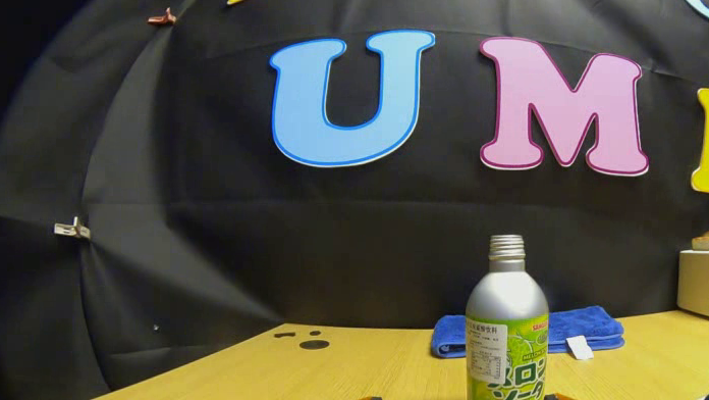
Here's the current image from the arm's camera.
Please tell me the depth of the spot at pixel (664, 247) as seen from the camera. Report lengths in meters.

0.449 m.

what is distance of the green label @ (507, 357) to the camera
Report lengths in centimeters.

17.6 cm.

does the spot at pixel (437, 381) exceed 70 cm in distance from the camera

No.

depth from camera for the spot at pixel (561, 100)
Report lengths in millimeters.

495 mm.

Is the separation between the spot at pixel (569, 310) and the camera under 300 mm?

No.

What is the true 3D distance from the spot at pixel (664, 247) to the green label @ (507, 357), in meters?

0.611 m.

